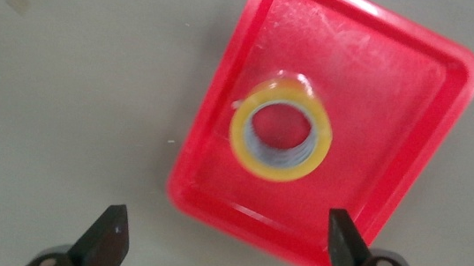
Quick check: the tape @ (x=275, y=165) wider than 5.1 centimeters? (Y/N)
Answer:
Y.
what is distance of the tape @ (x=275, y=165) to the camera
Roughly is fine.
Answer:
0.40 meters.
